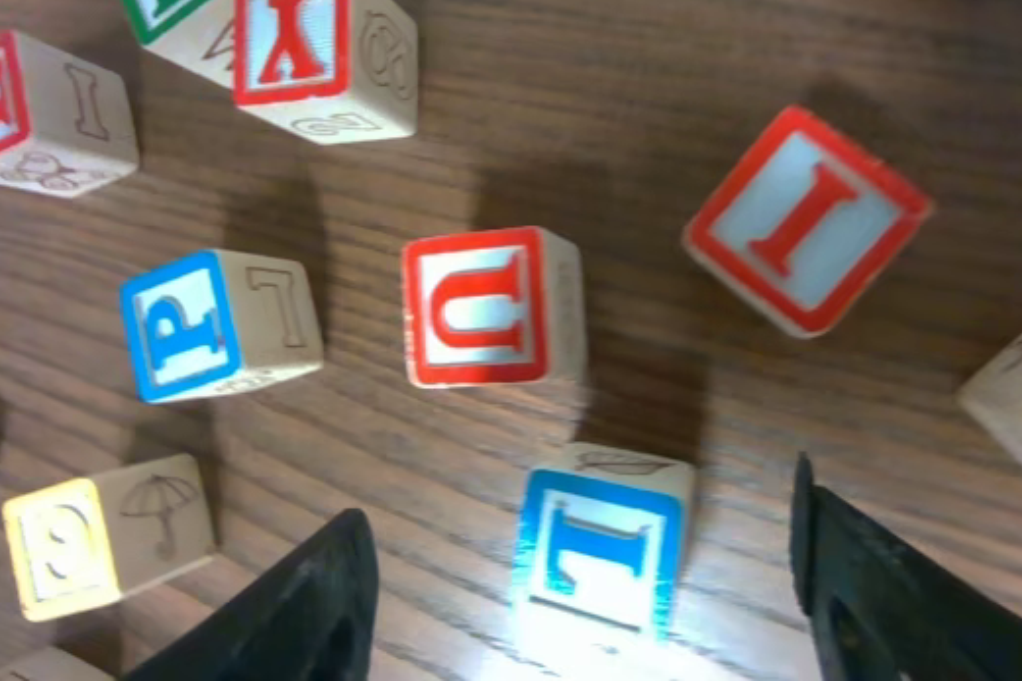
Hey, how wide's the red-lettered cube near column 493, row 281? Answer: 3.8 centimeters.
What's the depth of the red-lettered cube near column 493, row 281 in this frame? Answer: 12.5 centimeters.
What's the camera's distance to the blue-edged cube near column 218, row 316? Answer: 14.1 centimeters.
